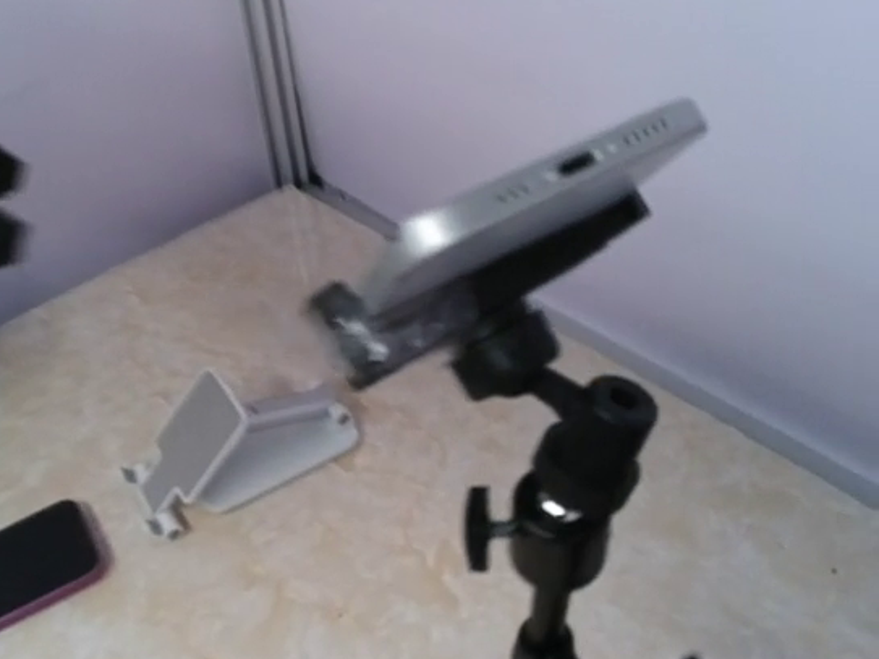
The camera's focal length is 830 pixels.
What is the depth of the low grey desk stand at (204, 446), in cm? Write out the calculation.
Real size ≈ 14.3 cm
Opposite edges: (132, 483), (326, 386)
Size in pixels = sqrt((326 - 132)^2 + (483 - 386)^2) = 217 px
Distance = focal length * real size / size in pixels = 830 * 14.3 / 217 = 54.7 cm
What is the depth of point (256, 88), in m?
0.844
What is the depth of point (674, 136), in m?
0.145
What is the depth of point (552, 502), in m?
0.198
